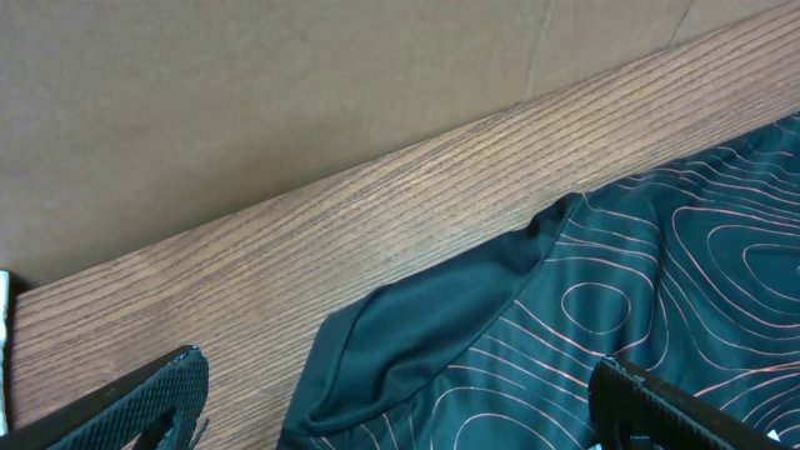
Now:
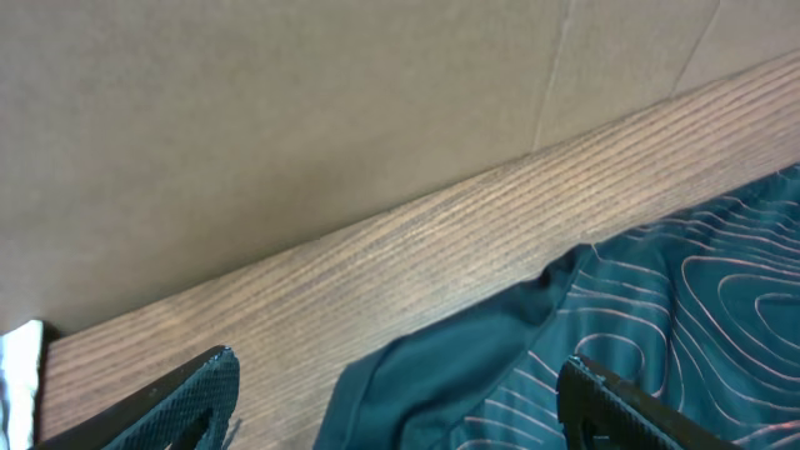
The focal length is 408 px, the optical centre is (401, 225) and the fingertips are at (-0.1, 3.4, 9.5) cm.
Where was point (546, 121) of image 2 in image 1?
[540, 65]
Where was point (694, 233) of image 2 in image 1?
[686, 183]
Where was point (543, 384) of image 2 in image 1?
[528, 332]
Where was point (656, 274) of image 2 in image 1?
[647, 223]
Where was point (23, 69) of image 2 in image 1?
out of view
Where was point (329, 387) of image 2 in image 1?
[310, 336]
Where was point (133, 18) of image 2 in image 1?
out of view
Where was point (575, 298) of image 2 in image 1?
[563, 246]
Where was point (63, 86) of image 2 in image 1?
out of view
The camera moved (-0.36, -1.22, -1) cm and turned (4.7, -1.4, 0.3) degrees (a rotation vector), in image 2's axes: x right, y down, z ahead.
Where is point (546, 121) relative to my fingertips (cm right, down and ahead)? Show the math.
In image 1: (540, 65)
Lens distortion: small, but the parallax is too slight for a reliable depth
Depth ≈ 31.0 cm
Right of the camera = (x - centre x) · depth / focal length = (546 - 401) · 31.0 / 408 = 11.0 cm
Down from the camera = (y - centre y) · depth / focal length = (121 - 225) · 31.0 / 408 = -7.9 cm
Offset = (right, down, depth) - fingertips = (11.0, -7.9, 31.0) - (-0.1, 3.4, 9.5) = (11.1, -11.3, 21.5) cm
Would the fingertips close on that exact spot? no
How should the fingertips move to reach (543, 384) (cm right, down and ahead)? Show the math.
In image 1: (528, 332)
Lens distortion: small, but the parallax is too slight for a reliable depth
Depth ≈ 21.6 cm
Right of the camera = (x - centre x) · depth / focal length = (543 - 401) · 21.6 / 408 = 7.5 cm
Down from the camera = (y - centre y) · depth / focal length = (384 - 225) · 21.6 / 408 = 8.4 cm
Offset = (right, down, depth) - fingertips = (7.5, 8.4, 21.6) - (-0.1, 3.4, 9.5) = (7.6, 5.0, 12.1) cm
Would the fingertips close on that exact spot? no
